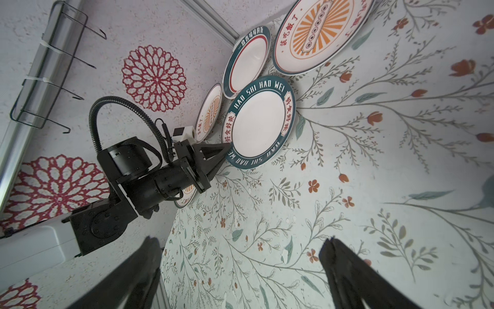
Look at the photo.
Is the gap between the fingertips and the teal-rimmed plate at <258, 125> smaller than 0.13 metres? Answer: no
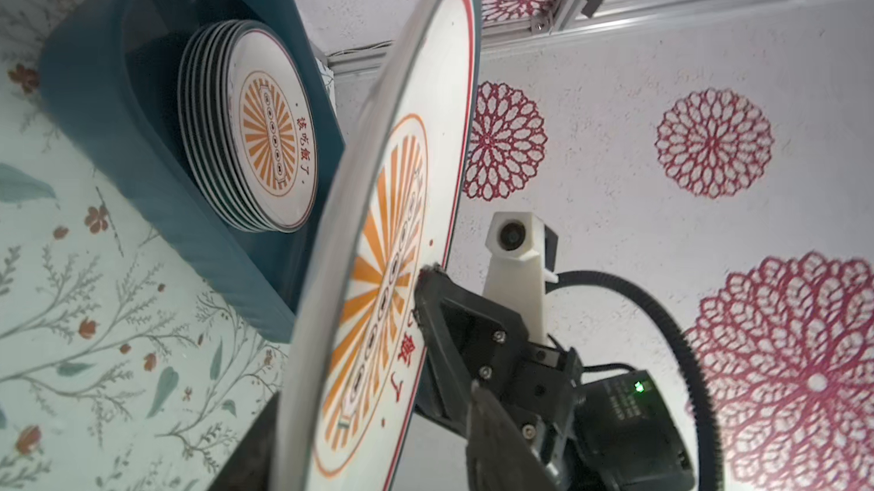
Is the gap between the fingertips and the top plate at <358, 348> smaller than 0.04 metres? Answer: yes
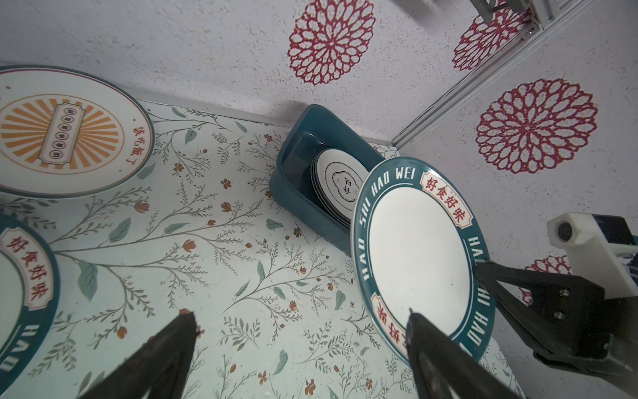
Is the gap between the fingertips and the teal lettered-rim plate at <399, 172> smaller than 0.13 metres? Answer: no
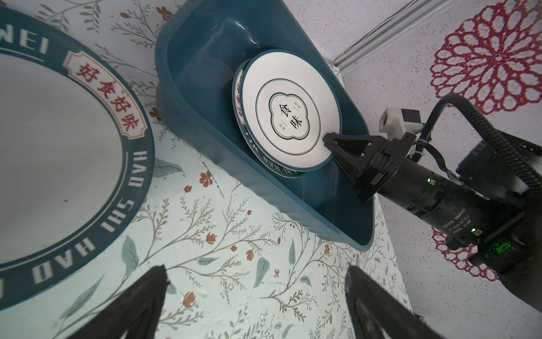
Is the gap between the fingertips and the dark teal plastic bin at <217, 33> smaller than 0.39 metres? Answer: yes
